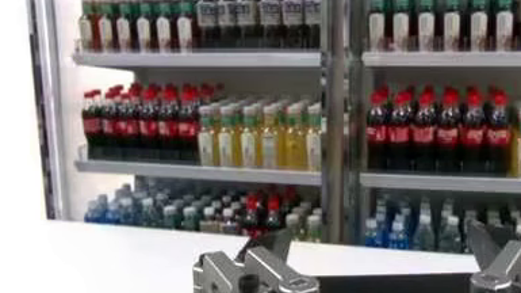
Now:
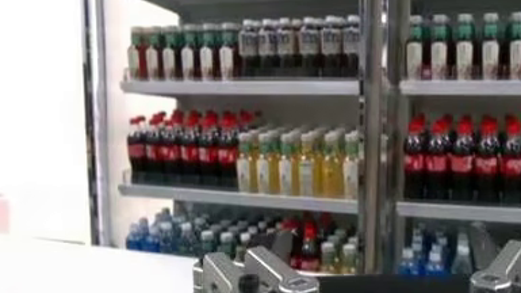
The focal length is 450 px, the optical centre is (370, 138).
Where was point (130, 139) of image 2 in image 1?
[85, 113]
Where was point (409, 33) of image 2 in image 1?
[371, 4]
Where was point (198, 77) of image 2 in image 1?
[155, 49]
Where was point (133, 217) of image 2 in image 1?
[91, 194]
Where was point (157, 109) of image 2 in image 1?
[113, 82]
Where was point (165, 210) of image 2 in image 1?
[126, 186]
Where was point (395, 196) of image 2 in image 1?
[359, 167]
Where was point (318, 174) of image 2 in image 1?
[282, 146]
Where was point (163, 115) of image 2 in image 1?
[119, 89]
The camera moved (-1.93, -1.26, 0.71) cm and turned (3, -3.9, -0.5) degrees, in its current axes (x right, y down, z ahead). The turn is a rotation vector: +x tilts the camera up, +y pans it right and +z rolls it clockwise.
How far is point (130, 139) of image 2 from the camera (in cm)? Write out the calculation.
Match in image 1: (85, 113)
Lens distortion: small
Corrected for the turn = (85, 113) rotated by (-3, 3.9, 0.5) degrees = (127, 135)
Disparity in y = 135 - 139 = -4 px, too small to triangulate
Depth by eye: about 154.9 cm
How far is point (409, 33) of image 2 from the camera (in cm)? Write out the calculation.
Match in image 1: (371, 4)
Lens distortion: small
Corrected for the turn = (371, 4) rotated by (-3, 3.9, 0.5) degrees = (403, 29)
Disparity in x = 403 - 409 = -6 px, too small to triangulate
Depth by eye: about 133.1 cm
